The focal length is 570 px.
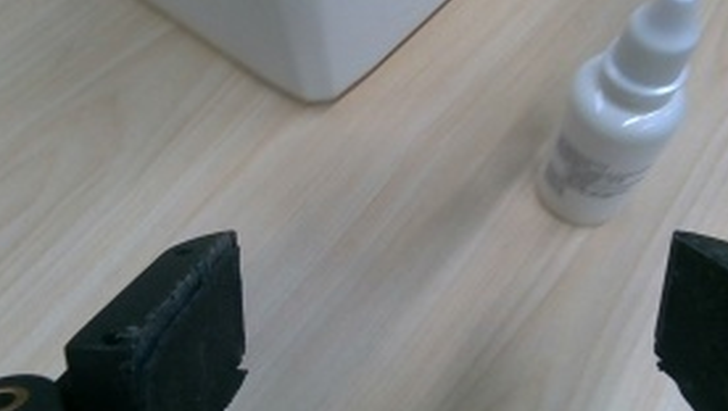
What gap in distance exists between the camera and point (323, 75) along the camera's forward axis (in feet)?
0.646

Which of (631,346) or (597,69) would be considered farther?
(631,346)

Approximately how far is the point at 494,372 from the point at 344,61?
11.3 cm

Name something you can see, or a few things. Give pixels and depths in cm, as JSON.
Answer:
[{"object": "dropper bottle", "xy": [626, 109], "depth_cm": 14.2}]

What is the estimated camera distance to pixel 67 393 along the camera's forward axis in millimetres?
67

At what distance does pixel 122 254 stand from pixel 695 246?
0.173m

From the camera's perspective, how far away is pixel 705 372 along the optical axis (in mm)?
80

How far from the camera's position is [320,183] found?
0.203m

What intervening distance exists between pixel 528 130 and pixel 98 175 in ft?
0.514

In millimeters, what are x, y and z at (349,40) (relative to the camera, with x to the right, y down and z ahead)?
(-4, -55, 192)

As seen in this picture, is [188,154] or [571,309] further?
[188,154]

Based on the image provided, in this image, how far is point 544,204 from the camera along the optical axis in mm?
194

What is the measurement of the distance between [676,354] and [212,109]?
0.597ft

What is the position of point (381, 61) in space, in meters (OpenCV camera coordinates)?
(0.007, -0.056, 0.227)

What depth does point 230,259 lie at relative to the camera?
93 mm

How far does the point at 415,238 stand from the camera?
0.626 ft

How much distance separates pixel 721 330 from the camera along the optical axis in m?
0.077

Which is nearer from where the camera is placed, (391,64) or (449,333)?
(449,333)
